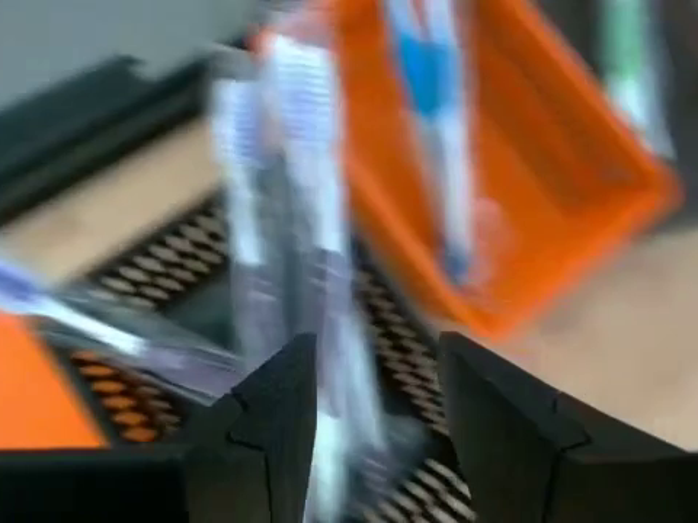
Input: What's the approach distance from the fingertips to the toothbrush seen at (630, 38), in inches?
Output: 6.5in.
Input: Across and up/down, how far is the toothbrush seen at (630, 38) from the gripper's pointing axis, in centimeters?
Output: Right: 14.0cm; up: 8.3cm.
